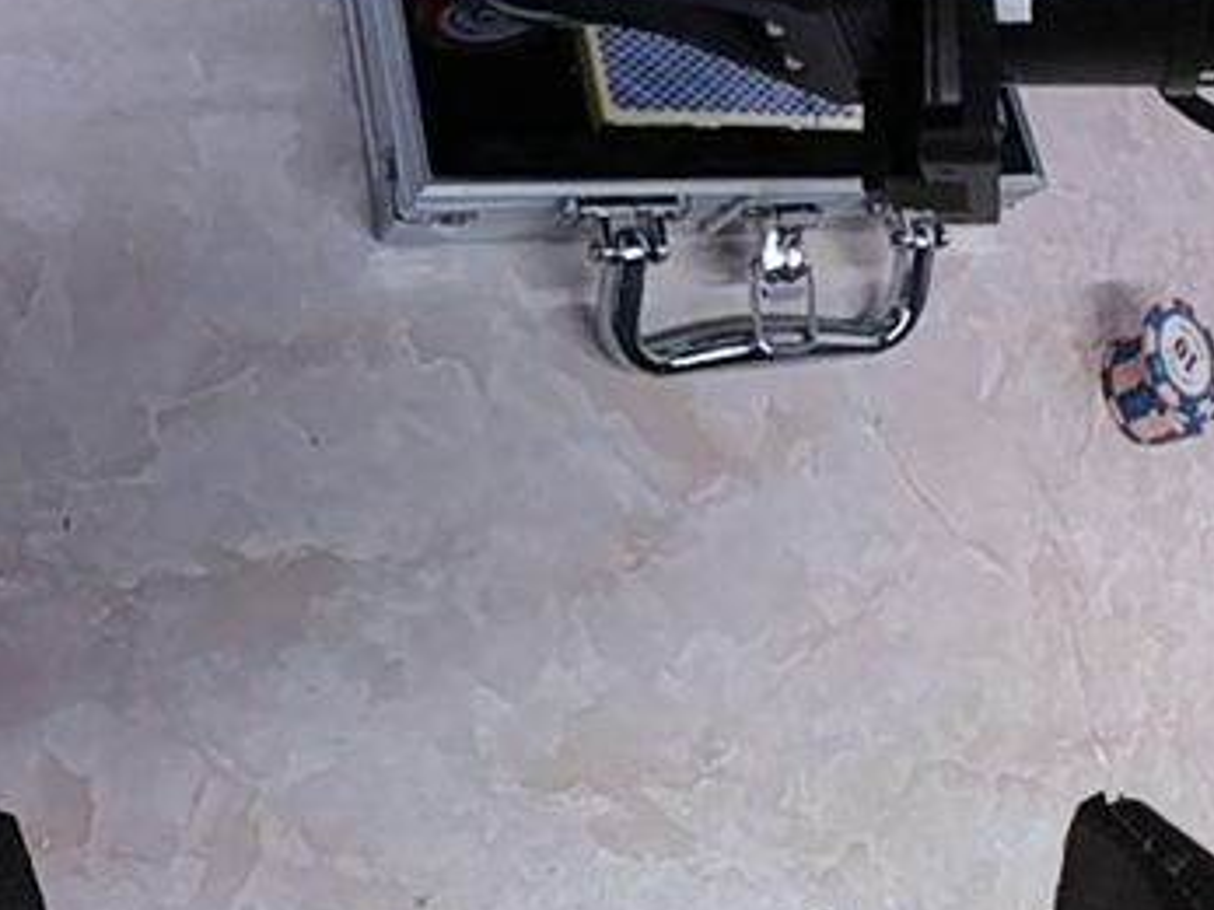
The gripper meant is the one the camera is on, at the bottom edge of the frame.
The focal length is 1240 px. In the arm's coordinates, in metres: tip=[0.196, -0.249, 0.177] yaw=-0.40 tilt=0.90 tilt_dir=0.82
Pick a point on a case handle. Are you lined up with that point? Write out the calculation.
Case handle: pixel (785, 327)
Where the gripper would land if lowered vertically: (214, 800)
Gap right in the image ~ 0.143 m
Gap up in the image ~ 0.120 m
Image right, in the arm's axes = (cos(yaw), sin(yaw)) = (cos(-0.40), sin(-0.40)) = (0.921, -0.389)
Image up, in the arm's axes = (-sin(yaw), cos(yaw)) = (0.389, 0.921)
Move = gap right * image right + gap up * image up = 0.143 * (0.921, -0.389) + 0.120 * (0.389, 0.921) = (0.178, 0.055) m
New position = tip + move = (0.196, -0.249) + (0.178, 0.055) = (0.374, -0.194) m
Length of the move = sqrt(0.178**2 + 0.055**2) = 0.186 m
Lined up (within 0.02 m)? 0.186 >= 0.02, so no
